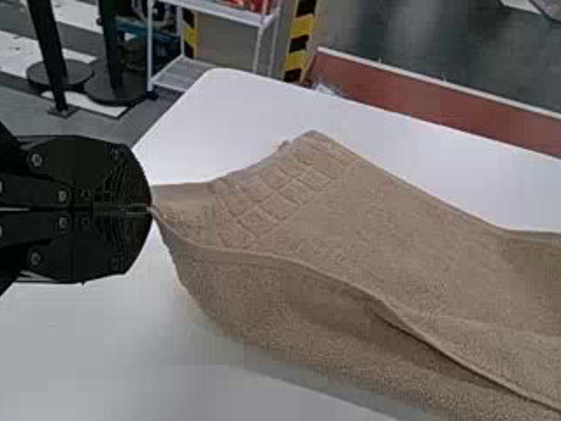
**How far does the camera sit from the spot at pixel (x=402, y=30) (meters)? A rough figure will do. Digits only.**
3.78

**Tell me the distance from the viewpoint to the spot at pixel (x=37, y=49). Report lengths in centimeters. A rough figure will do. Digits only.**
219

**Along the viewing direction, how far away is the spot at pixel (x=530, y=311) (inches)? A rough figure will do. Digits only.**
12

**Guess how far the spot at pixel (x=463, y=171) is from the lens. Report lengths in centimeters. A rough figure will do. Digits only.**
47

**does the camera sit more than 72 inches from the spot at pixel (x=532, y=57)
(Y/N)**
Y

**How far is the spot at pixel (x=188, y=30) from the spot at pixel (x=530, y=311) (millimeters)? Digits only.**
2266

